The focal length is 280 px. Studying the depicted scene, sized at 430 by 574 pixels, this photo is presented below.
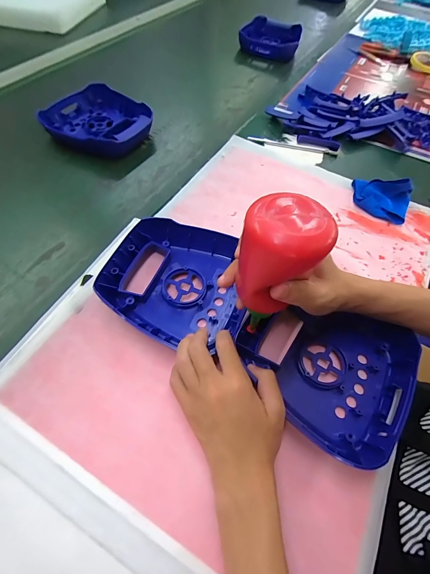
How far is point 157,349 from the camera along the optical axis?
12.79 inches

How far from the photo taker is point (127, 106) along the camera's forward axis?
59.7 cm

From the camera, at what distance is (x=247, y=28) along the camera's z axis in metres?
0.806

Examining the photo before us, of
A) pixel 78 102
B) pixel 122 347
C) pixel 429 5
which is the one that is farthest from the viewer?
pixel 429 5

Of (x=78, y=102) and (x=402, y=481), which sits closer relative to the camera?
(x=402, y=481)

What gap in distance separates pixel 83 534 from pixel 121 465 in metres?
0.055

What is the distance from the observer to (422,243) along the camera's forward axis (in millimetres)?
446

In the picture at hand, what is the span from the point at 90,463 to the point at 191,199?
381 mm

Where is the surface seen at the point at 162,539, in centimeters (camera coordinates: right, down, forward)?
(-4.5, 21.7, 24.1)

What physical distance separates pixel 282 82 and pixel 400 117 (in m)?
0.317

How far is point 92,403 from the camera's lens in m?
0.293

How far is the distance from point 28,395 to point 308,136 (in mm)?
632

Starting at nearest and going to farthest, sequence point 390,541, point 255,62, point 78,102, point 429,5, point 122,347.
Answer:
point 122,347, point 390,541, point 78,102, point 255,62, point 429,5

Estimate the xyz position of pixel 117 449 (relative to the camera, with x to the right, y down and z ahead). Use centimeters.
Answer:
(-9.5, 15.9, 27.4)

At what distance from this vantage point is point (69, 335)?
0.328m

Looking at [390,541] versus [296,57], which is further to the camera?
[296,57]

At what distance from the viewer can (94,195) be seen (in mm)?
476

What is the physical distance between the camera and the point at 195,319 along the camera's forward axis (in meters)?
0.347

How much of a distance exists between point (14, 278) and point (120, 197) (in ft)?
0.661

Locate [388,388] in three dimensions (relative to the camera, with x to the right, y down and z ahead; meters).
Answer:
(0.194, 0.113, 0.314)

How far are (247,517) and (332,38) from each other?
1265mm

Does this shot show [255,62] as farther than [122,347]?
Yes

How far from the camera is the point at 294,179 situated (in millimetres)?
497
